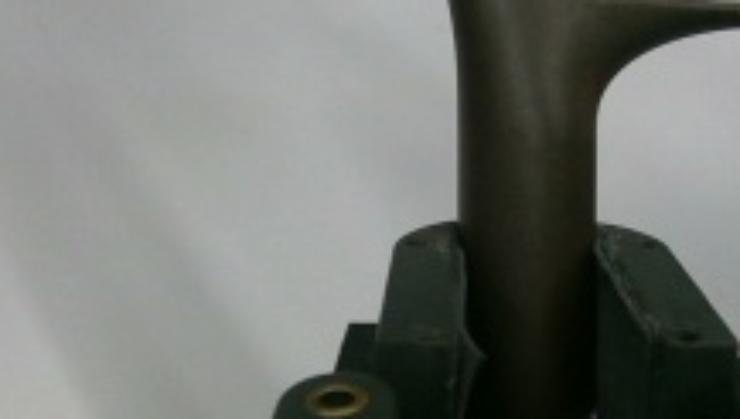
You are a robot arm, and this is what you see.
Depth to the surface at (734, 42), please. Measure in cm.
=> Approximately 31.3 cm.
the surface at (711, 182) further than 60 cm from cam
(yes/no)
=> No.
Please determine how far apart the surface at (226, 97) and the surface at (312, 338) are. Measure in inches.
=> The distance is about 4.0 in.
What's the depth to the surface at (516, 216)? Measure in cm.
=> About 8.4 cm.
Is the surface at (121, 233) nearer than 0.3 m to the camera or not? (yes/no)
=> Yes.
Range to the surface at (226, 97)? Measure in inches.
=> Looks like 10.1 in.
